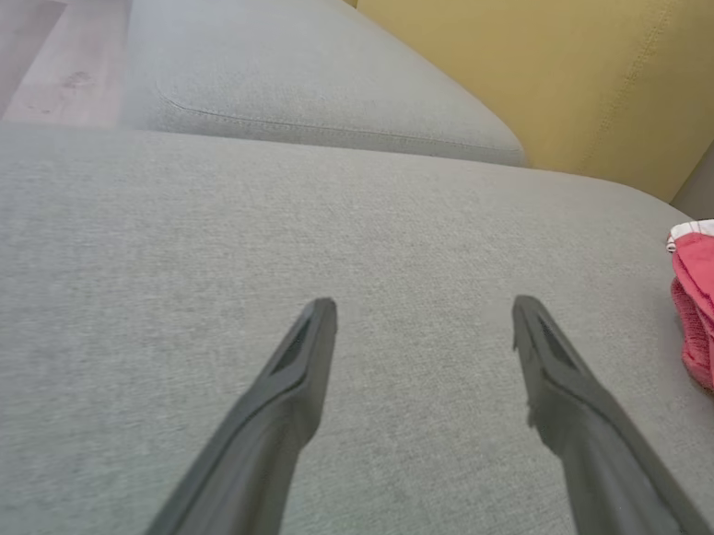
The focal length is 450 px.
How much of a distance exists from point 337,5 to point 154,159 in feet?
3.331

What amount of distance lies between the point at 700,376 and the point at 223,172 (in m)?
0.319

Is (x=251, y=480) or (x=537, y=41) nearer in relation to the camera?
(x=251, y=480)

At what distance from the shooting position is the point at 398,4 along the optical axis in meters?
1.200

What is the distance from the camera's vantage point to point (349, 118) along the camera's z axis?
571 mm

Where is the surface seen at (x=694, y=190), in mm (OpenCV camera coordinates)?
(642, -150, 773)

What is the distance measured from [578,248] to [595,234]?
4.9 centimetres

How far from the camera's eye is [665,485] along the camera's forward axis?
5.7 cm

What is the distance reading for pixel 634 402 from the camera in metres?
0.212

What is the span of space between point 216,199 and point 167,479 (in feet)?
0.548

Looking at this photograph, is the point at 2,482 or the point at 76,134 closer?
the point at 2,482

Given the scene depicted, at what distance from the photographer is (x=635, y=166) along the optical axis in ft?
2.254

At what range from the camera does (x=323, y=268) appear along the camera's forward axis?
0.239 metres

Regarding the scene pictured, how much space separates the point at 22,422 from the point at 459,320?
0.577ft

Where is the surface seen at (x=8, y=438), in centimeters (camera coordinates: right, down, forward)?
(-10.5, 5.2, 14.6)

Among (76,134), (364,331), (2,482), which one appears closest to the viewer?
(2,482)

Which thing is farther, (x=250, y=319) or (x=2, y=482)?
(x=250, y=319)

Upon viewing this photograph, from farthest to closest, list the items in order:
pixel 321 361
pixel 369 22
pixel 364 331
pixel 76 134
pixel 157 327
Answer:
pixel 369 22
pixel 76 134
pixel 364 331
pixel 157 327
pixel 321 361

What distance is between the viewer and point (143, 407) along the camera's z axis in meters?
0.162

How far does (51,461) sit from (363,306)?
129mm

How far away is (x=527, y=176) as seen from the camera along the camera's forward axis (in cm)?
46.7

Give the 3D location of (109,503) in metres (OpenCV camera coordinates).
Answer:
(-0.072, 0.069, 0.138)

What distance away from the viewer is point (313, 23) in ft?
2.773
